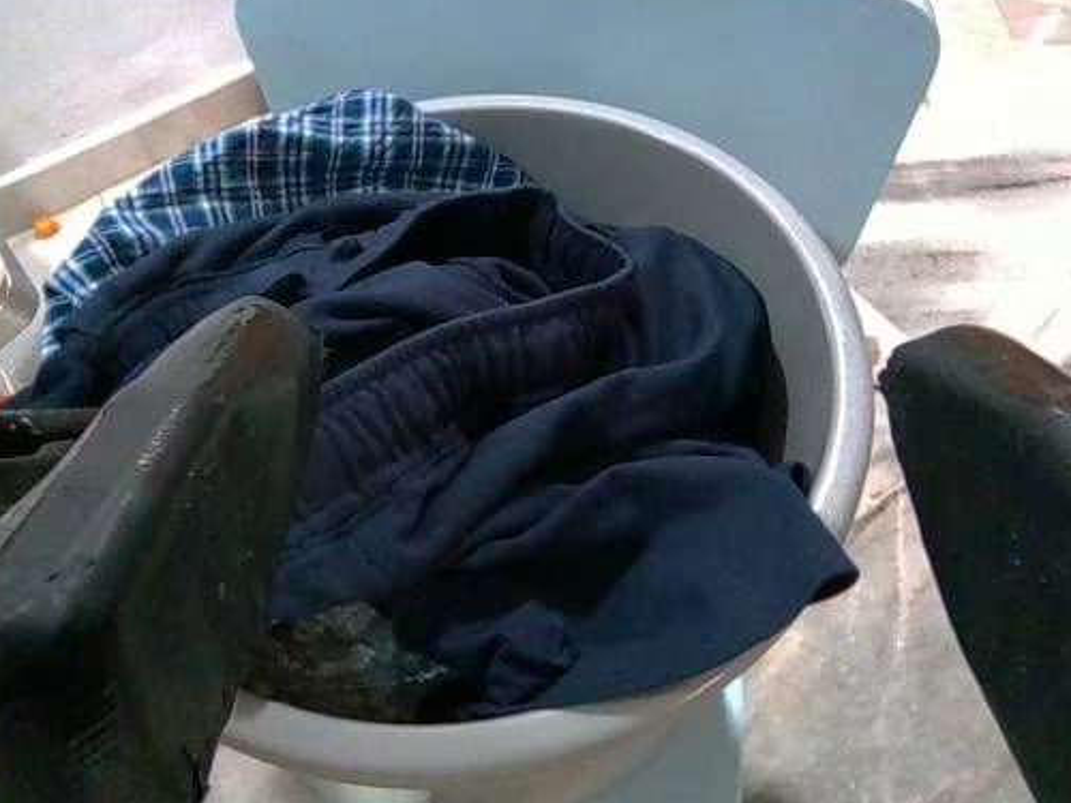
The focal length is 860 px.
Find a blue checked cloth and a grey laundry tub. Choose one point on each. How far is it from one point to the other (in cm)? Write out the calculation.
Blue checked cloth: pixel (270, 165), depth ≈ 44.4 cm
Grey laundry tub: pixel (787, 281), depth ≈ 38.7 cm
Gap in the image plane ≈ 25.7 cm
Depth gap = 44.4 − 38.7 = 5.7 cm
Distance = √(gap in the image plane² + depth gap²) = √(25.7² + 5.7²) = 26.3 cm
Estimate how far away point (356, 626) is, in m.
0.32
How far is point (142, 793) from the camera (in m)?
0.07
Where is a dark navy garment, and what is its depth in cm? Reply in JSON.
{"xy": [551, 433], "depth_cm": 32.1}
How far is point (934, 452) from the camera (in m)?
0.09
